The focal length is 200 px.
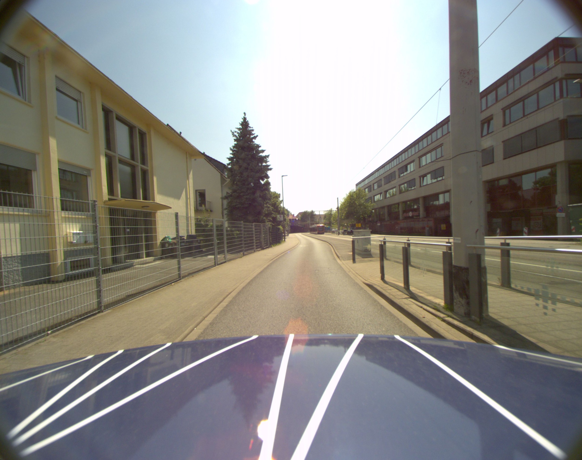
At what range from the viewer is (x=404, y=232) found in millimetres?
41920

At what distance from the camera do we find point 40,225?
19.6ft

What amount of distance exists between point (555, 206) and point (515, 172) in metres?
4.73

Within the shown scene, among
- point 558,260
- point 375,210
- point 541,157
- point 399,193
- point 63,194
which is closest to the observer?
point 63,194

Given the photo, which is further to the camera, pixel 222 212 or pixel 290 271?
pixel 222 212

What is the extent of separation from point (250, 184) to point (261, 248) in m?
5.86

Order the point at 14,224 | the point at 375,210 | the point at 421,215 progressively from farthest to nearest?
the point at 375,210 → the point at 421,215 → the point at 14,224

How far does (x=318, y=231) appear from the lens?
6646 cm

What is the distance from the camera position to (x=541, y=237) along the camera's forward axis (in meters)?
24.4

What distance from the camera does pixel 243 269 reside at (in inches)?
348

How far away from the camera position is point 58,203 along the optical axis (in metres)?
6.36

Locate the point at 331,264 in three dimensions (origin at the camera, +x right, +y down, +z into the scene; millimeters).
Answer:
(1964, 1610, 10121)

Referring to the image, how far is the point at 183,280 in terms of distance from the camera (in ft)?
22.4

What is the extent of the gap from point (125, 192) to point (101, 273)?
189 inches

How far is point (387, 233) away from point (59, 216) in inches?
2045

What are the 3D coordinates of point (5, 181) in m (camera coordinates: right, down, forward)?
(-9.99, -1.77, 7.12)

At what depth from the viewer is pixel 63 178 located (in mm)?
7555

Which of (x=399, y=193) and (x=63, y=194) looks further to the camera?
(x=399, y=193)

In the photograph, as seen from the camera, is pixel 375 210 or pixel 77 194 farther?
pixel 375 210

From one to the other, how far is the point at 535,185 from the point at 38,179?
1387 inches

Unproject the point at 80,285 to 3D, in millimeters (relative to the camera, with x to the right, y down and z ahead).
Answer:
(-6513, 1636, 6305)

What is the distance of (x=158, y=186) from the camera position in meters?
11.4

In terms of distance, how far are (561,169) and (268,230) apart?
26202 mm
